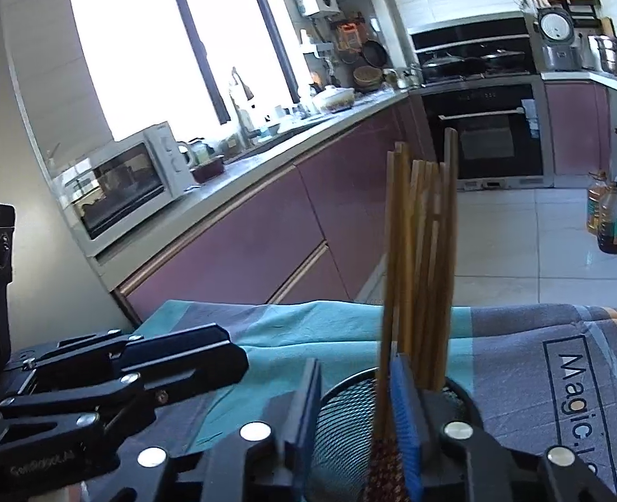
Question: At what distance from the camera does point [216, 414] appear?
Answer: 310 mm.

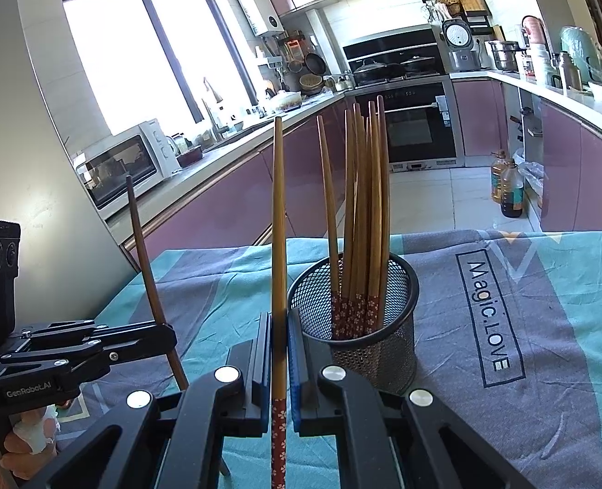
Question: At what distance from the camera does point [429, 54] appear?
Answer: 1867 mm.

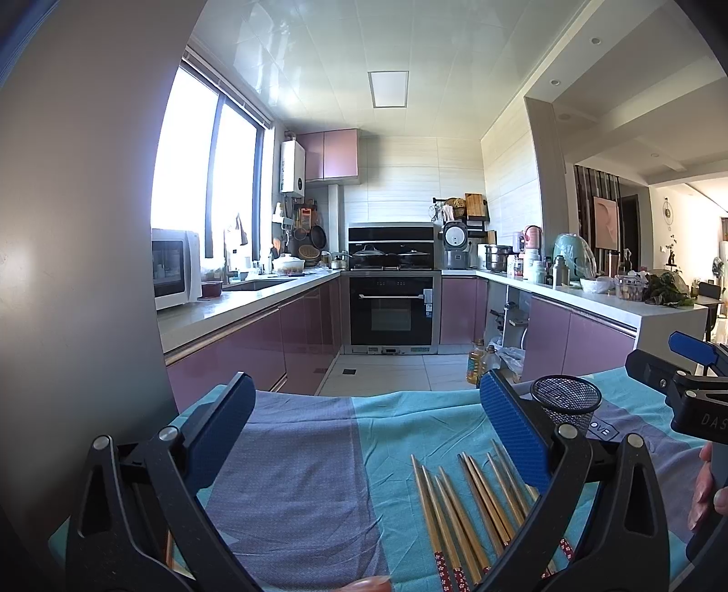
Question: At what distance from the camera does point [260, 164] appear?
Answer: 2232 mm.

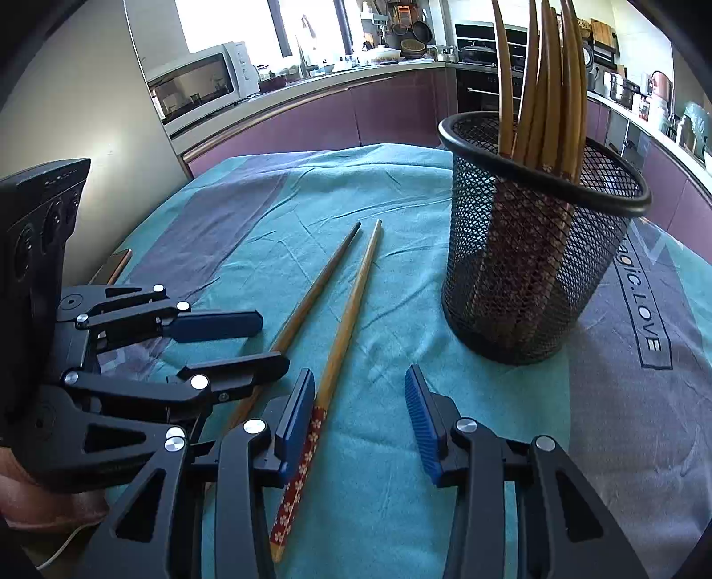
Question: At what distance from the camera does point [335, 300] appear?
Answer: 167 mm.

